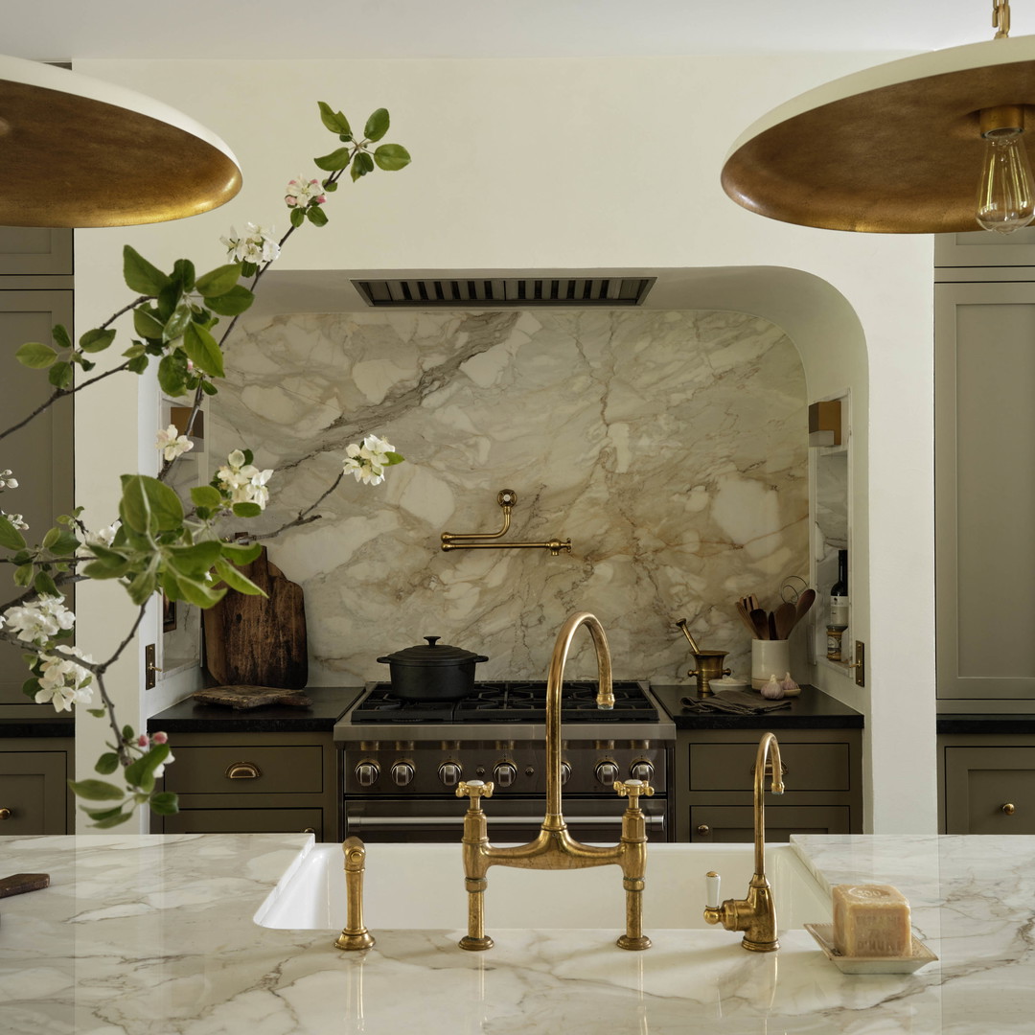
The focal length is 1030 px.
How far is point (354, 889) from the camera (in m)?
1.290
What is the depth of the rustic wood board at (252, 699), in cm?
305.5
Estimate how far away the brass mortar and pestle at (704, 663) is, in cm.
323.2
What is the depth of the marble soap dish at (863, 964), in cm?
119.9
